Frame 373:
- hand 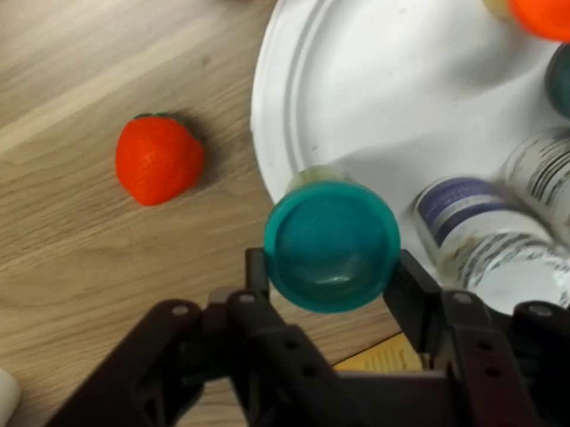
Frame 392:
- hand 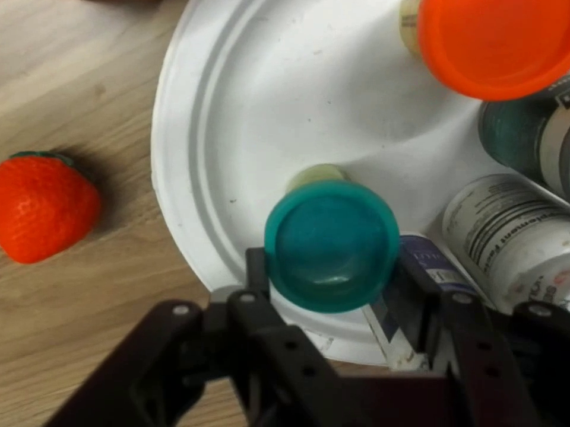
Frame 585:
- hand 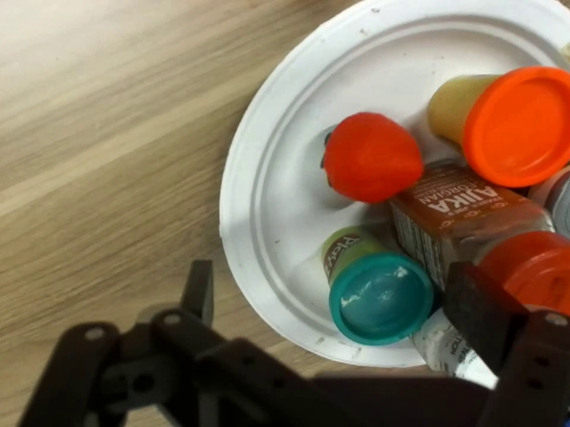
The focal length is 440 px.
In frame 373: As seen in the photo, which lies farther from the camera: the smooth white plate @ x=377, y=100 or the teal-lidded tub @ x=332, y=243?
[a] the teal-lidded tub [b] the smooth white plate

b

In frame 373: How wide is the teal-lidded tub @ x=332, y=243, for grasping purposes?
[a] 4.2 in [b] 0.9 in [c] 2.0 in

c

